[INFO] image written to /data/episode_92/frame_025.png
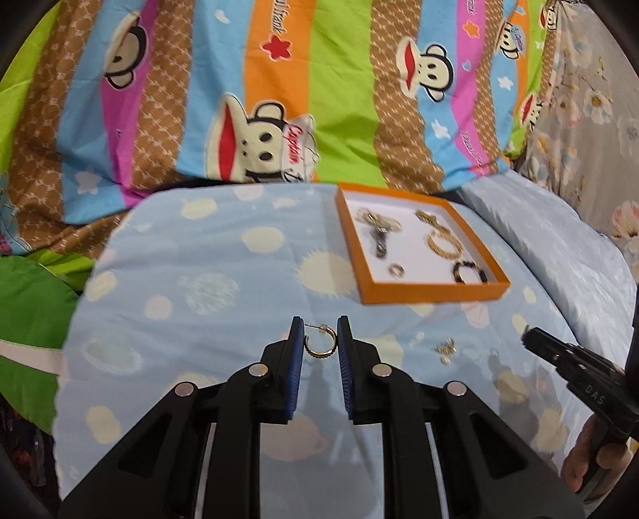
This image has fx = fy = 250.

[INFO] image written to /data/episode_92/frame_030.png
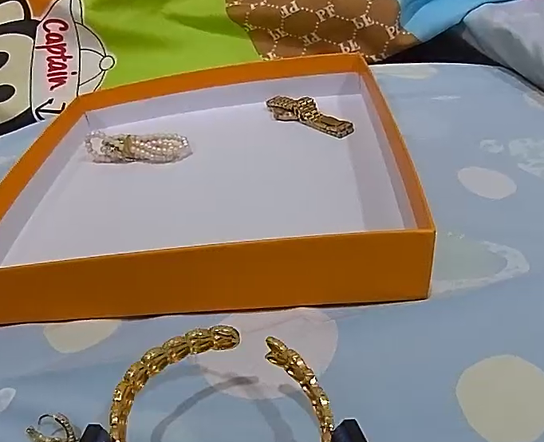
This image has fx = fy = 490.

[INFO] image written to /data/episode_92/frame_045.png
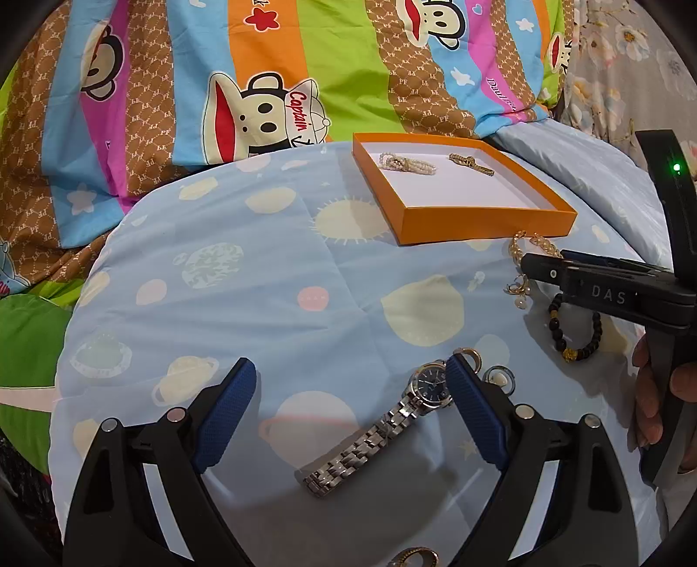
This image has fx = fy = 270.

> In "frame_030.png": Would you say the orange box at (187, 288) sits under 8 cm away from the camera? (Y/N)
N.
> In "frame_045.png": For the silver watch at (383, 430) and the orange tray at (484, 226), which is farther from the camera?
The orange tray is more distant.
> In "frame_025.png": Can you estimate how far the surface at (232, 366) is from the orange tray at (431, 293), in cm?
Roughly 19.7 cm.
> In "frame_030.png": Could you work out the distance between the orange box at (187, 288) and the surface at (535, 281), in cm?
Close to 13.5 cm.
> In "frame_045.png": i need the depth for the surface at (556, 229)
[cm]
Its depth is about 20.6 cm.
